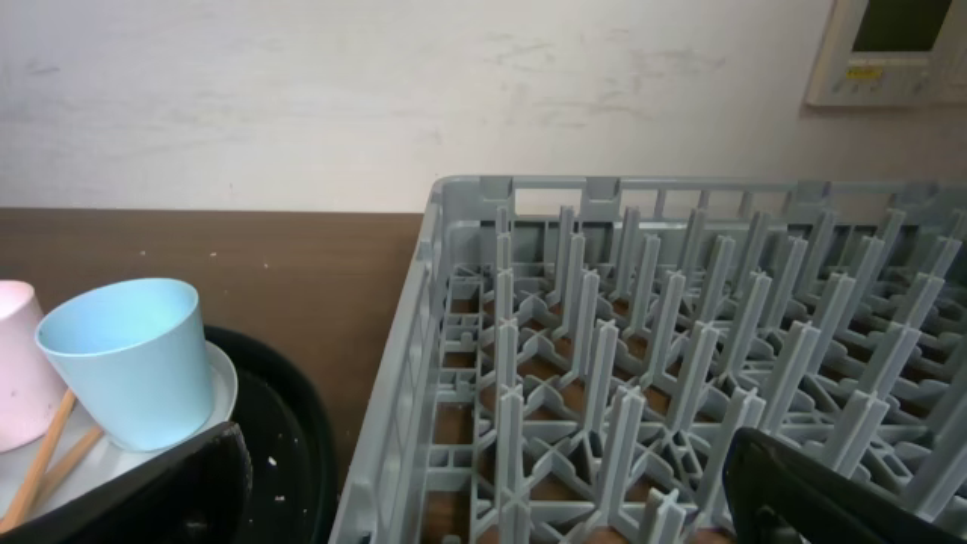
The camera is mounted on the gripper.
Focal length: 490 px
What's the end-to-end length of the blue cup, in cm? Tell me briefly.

10.0cm.

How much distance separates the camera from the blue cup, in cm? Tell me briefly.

Somewhere near 30.4cm.

